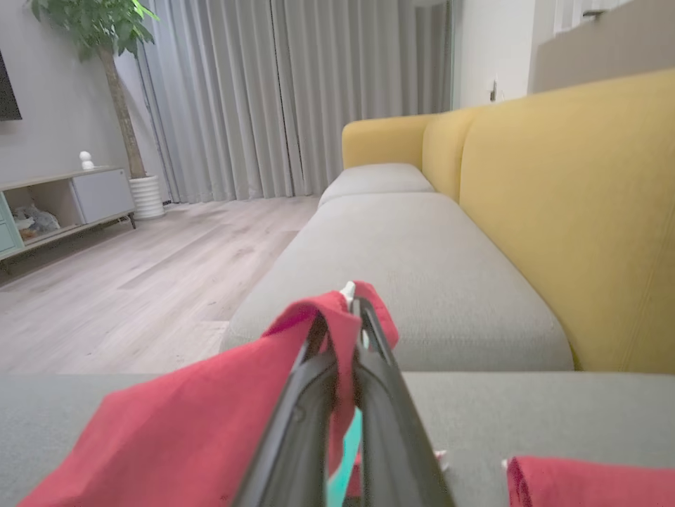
As far as I can tell, the surface at 324,170 is 354 cm from the camera.
Between the surface at 434,79 and the surface at 128,182, the lens is nearest to the surface at 128,182.
The distance from the surface at 427,317 to the surface at 324,170 is 316 cm.
The surface at 278,103 appears at a camera distance of 339 cm.
The estimated depth of the surface at 534,73 from the camera is 146 cm.
The z-distance from the camera to the surface at 17,32 is 229 cm.
